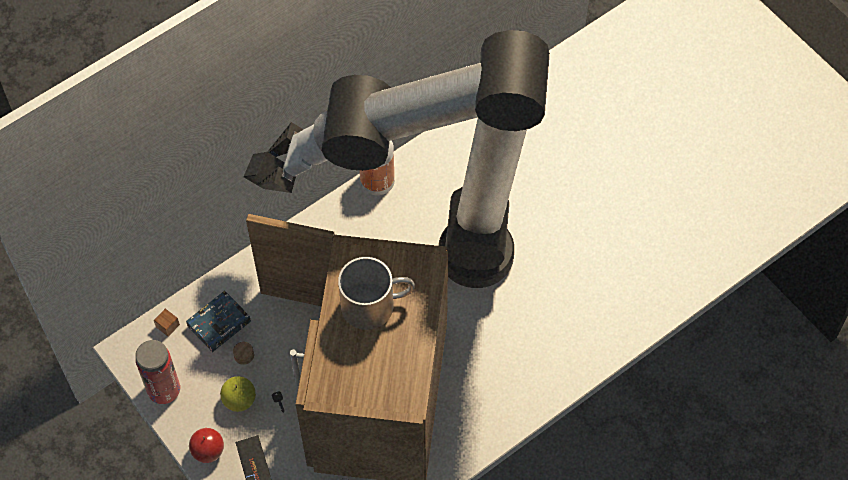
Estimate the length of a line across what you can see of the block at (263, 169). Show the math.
Physical size ≈ 5.8 cm
Edges: (256, 184), (271, 154)
Size in the image = √((271 - 256)² + (184 - 154)²) = 34 px
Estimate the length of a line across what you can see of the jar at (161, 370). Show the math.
Physical size ≈ 5.8 cm
Edges: (141, 377), (173, 366)
Size in the image = √((173 - 141)² + (377 - 366)²) = 34 px
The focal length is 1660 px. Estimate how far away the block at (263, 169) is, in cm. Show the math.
Distance = focal length × physical size / size in the image = 1660 × 5.8 / 34 = 283.2 cm
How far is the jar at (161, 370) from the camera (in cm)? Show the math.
Distance = focal length × physical size / size in the image = 1660 × 5.8 / 34 = 283.2 cm
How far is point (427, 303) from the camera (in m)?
2.771
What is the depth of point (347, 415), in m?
2.676
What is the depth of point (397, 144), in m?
3.996
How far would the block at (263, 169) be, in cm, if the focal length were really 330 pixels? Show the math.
Distance = focal length × physical size / size in the image = 330 × 5.8 / 34 = 56.3 cm
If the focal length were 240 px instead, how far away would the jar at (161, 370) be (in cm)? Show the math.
Distance = focal length × physical size / size in the image = 240 × 5.8 / 34 = 40.9 cm
